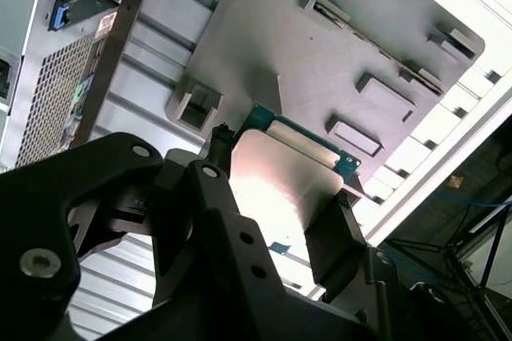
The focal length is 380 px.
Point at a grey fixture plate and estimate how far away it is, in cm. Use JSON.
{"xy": [260, 35], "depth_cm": 32.8}
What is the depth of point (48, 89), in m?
0.243
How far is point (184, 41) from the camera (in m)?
0.339
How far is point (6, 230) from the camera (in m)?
0.068
